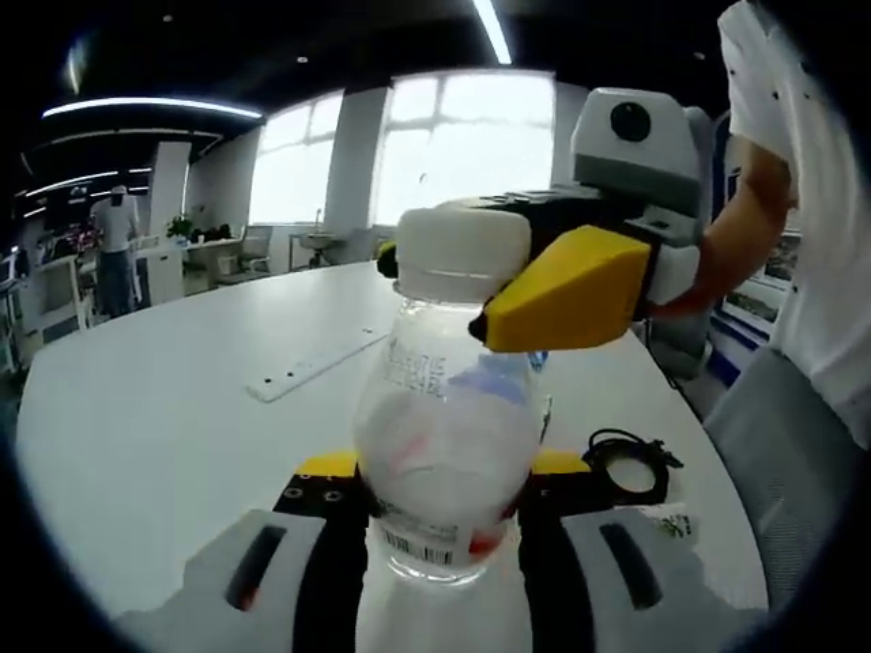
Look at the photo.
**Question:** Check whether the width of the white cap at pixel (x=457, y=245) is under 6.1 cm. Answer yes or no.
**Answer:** Yes

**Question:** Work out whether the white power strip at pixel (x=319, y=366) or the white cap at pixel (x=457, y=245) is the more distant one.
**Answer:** The white power strip, it's more distant.

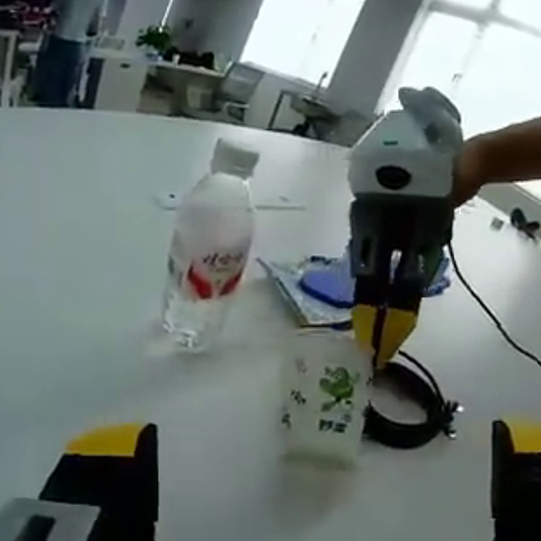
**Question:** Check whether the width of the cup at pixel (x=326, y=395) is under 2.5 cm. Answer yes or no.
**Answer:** No

